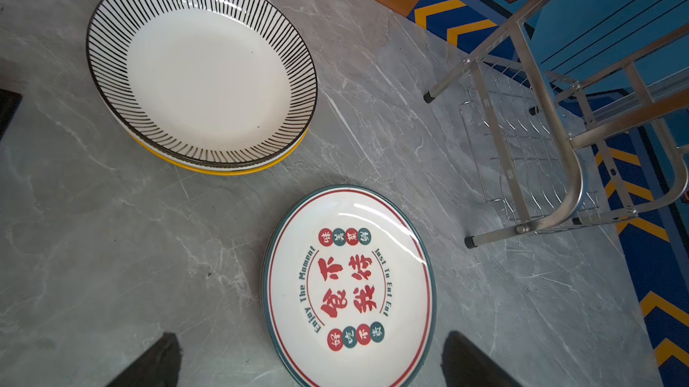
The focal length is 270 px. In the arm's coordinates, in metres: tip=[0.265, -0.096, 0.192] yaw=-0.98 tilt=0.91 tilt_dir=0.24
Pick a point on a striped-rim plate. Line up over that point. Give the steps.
Striped-rim plate: at (204, 72)
Where the gripper would land: (235, 321)
Offset right in the image ≈ -0.058 m
Offset up in the image ≈ 0.223 m
Image right, in the arm's axes = (cos(yaw), sin(yaw)) = (cos(-0.98), sin(-0.98)) = (0.557, -0.830)
Image up, in the arm's axes = (-sin(yaw), cos(yaw)) = (0.830, 0.557)
Move = offset right · image right + offset up · image up = -0.058 · (0.557, -0.830) + 0.223 · (0.830, 0.557) = (0.153, 0.172) m
New position = tip + move = (0.265, -0.096) + (0.153, 0.172) = (0.418, 0.076) m
Distance to move = √(0.153² + 0.172²) = 0.230 m
Lined up already (within 0.02 m)? 0.230 ≥ 0.02, so no
